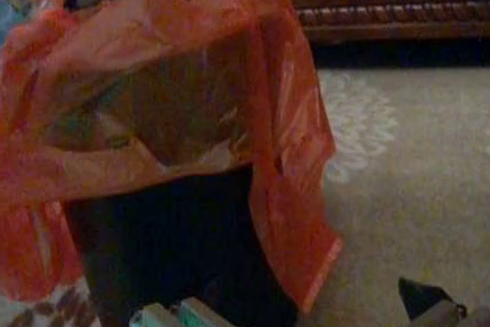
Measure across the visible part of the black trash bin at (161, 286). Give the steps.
Physical span ~ 15.7 cm
Opposite edges: (94, 305), (265, 258)
Span in pixels = sqrt((265 - 94)**2 + (305 - 258)**2) = 177 px
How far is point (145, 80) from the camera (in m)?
0.239
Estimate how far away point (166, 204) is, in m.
0.273
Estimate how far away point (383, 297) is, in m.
0.445
